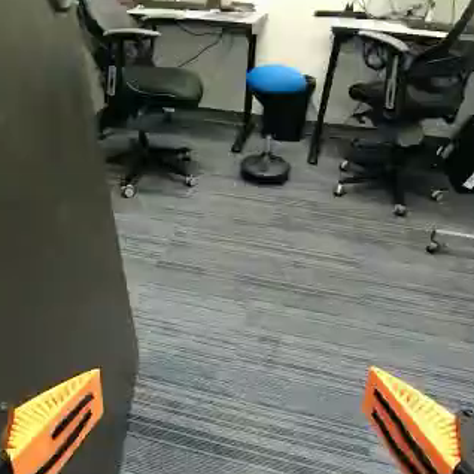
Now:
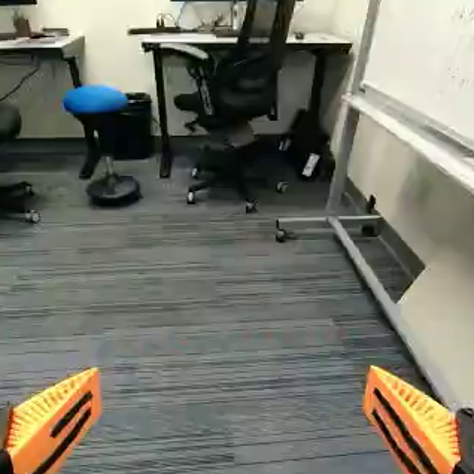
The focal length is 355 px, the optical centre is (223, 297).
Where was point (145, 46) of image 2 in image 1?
[334, 31]
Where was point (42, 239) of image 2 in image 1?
[197, 202]
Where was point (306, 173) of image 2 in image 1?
[467, 185]
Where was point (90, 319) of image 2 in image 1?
[238, 287]
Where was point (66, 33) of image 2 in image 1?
[252, 9]
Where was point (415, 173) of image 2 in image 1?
out of view
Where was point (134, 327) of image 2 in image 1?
[278, 303]
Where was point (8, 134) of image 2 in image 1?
[192, 102]
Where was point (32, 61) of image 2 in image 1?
[216, 33]
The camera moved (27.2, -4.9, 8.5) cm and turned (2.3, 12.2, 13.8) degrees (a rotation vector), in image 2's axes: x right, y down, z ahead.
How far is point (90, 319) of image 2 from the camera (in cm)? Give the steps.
Match in image 1: (238, 287)
Lens distortion: small
Corrected for the turn = (238, 287) rotated by (-2.3, -12.2, -13.8) degrees = (161, 307)
Disparity in x = 161 - 90 = 71 px
Pixels from centre = 161 - 223 = -62 px
Depth = (focal length · move right - pixels from centre · move ahead) / disparity = (355 · 27.2 - (-62) · 8.5) / 71 = (9656 - (-527)) / 71 = 10183 / 71 = 143.4 cm
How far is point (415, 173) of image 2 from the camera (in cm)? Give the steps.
Match in image 1: out of view, so can't triangulate
Depth ≈ 156.8 cm
